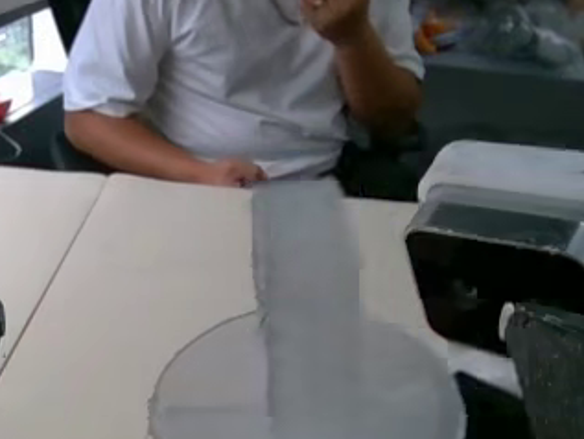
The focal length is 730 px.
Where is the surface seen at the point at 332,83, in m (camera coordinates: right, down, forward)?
(0.056, -0.199, 1.115)

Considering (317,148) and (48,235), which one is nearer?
(48,235)

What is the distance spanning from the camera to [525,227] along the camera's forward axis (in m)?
0.156

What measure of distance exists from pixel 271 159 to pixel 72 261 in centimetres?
57.3

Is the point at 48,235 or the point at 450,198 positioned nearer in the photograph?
the point at 450,198

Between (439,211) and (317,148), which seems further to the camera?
(317,148)

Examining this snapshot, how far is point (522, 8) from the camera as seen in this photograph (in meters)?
1.604

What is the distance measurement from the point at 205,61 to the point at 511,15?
31.26 inches

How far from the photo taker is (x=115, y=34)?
3.276 ft

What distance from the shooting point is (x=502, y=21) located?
1559 millimetres

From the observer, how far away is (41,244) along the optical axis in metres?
0.588

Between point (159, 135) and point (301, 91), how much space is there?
0.216 meters

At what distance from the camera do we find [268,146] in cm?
110.1

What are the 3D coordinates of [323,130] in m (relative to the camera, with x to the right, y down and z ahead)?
(0.043, -0.133, 1.133)

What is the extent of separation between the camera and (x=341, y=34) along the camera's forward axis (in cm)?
98.6

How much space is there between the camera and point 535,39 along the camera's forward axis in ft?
5.049
